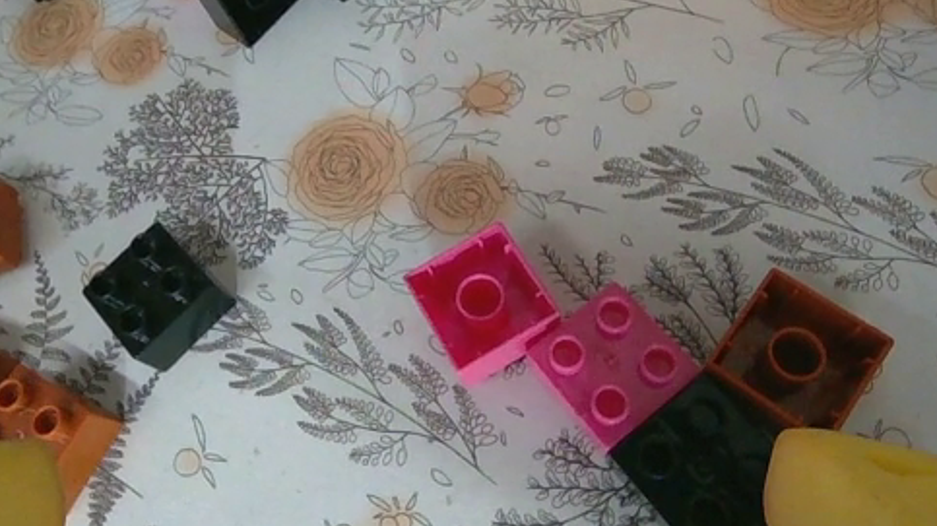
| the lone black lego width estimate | 3.1 cm. |
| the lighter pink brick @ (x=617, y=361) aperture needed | 3.1 cm. |
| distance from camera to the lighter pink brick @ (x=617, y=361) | 19.5 cm. |
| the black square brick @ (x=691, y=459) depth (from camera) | 18.0 cm. |
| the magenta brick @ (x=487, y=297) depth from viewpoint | 20.6 cm. |
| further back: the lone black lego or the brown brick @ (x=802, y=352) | The lone black lego. |
